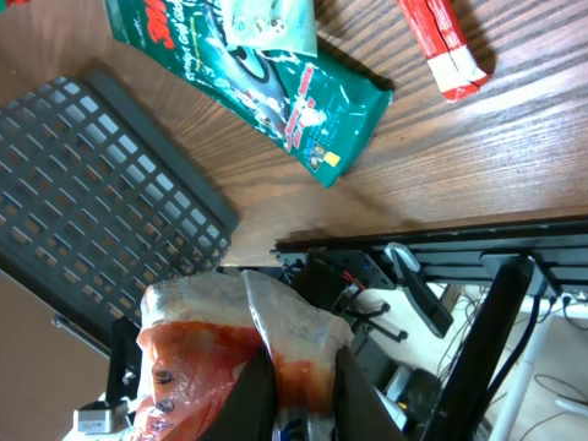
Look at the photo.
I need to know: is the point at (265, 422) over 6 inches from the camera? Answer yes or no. No
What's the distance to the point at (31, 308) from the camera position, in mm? The range from the camera to the point at (31, 308) is 788 millimetres.
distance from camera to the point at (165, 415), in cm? Looking through the camera, the point at (165, 415) is about 9.8 centimetres away.
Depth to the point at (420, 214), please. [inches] Relative to the camera, the point at (420, 214) sits at a depth of 14.7 inches.
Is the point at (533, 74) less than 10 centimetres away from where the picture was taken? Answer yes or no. No
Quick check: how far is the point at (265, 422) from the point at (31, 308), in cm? Taking depth into account, the point at (265, 422) and the point at (31, 308) are 89.6 centimetres apart.
